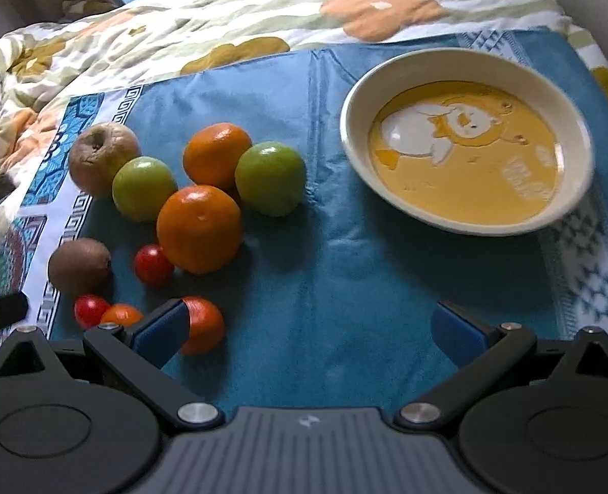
Q: How far does the camera sit from the point at (200,339)?
A: 22.7 centimeters
Q: Estimate how far from the lens the point at (86,49) is.
A: 94.7 centimeters
Q: the depth at the point at (86,20)?
A: 110.4 centimeters
Q: Please tell me the depth of the point at (426,134) as seen from the camera.
A: 29.1 centimeters
Q: Depth to the point at (592,198), please.
A: 23.4 centimeters
